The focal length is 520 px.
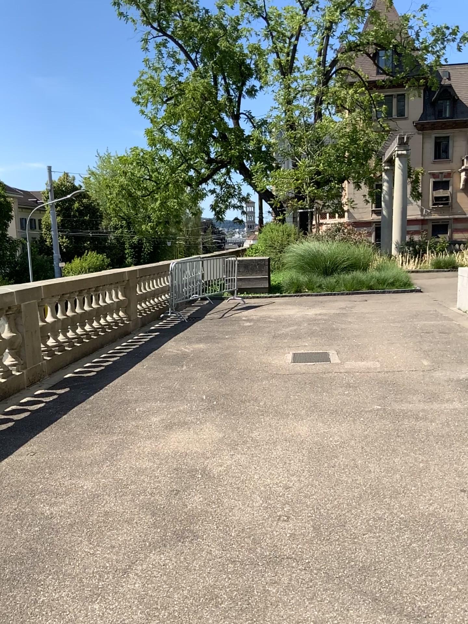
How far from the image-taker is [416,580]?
7.16 ft

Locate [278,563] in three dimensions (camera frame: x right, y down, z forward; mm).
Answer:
(202, 1163, 2338)

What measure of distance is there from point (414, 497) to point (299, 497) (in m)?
0.62

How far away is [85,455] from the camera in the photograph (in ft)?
11.9

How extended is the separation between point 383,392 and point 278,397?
0.90m

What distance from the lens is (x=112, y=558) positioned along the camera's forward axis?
245 cm

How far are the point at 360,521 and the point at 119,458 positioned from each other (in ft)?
5.61

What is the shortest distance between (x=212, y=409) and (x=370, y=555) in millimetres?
2237

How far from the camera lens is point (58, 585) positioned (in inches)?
90.0

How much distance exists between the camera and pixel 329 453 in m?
3.42

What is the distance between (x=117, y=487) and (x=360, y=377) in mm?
2572

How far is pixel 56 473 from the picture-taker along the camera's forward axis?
11.1ft

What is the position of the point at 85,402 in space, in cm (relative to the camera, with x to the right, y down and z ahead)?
(-137, 90, 482)

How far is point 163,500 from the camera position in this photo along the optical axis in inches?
117

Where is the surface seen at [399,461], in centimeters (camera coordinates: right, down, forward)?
(105, 98, 326)

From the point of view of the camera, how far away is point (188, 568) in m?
2.34

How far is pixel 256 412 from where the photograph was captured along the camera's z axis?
14.0 ft
